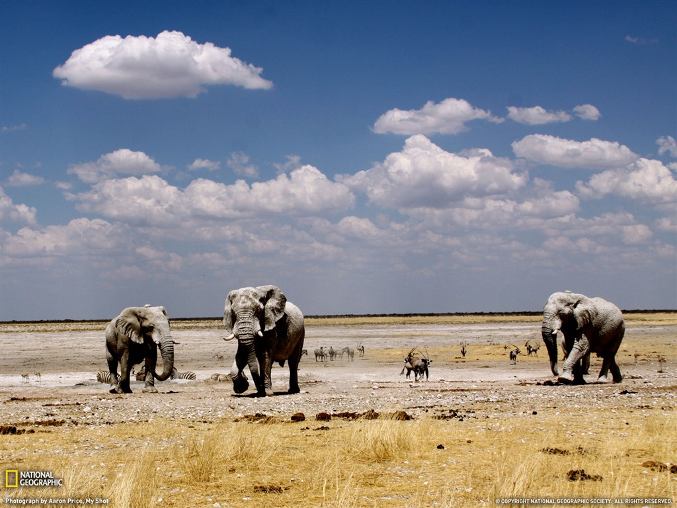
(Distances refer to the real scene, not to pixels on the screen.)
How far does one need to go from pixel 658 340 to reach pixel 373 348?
880 inches

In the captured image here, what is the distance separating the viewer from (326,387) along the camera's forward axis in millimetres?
24438

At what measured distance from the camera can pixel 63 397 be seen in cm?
2266

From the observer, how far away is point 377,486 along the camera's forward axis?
984cm

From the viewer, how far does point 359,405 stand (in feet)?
59.8

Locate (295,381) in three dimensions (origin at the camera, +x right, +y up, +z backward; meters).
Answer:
(-1.41, -4.17, -22.56)

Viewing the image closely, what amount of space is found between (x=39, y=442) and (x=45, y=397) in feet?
34.6

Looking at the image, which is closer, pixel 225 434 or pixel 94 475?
pixel 94 475

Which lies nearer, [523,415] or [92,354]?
[523,415]

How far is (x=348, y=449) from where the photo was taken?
39.5 feet

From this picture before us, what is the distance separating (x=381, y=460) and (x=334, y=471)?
1114 mm

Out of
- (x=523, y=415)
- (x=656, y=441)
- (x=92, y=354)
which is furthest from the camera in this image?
(x=92, y=354)

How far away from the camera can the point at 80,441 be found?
13.3 metres

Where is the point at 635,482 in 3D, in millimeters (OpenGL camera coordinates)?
(4106, -3163, -9594)

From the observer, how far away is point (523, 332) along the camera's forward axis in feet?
252

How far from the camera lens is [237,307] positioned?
68.0ft

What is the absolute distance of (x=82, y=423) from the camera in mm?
15828

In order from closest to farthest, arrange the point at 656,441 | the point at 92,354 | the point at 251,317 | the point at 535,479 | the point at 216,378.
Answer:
the point at 535,479
the point at 656,441
the point at 251,317
the point at 216,378
the point at 92,354

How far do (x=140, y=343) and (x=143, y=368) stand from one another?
4.71 metres

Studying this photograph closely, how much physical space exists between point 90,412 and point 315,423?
20.9 ft

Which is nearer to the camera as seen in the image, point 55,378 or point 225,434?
point 225,434

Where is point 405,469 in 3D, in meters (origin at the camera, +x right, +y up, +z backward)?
(1.04, -3.34, -10.73)

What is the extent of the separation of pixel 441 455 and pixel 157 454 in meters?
4.78
